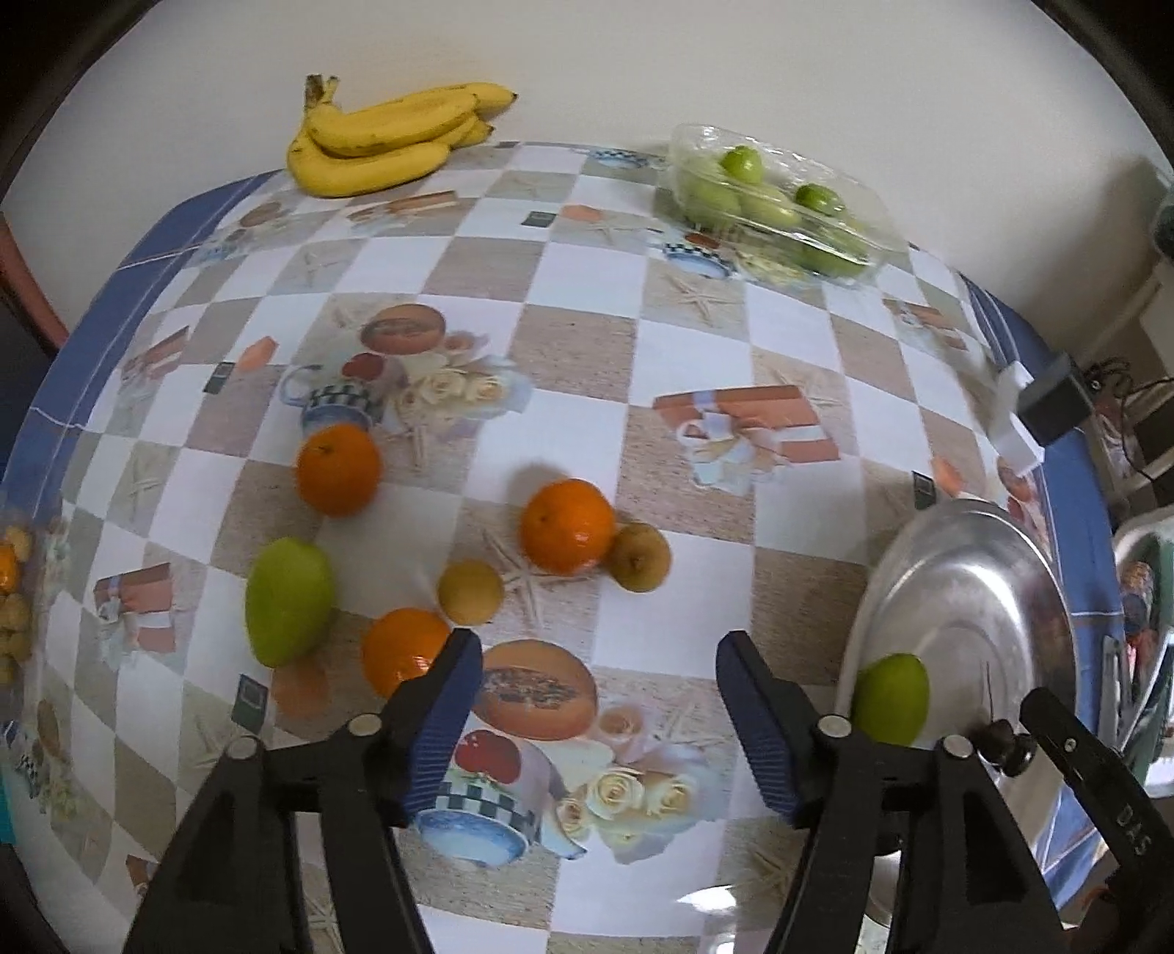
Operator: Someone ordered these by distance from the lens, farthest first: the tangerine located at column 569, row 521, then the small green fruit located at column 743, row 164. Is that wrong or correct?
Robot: Wrong
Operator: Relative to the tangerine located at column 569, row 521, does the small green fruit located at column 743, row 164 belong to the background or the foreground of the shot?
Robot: The background
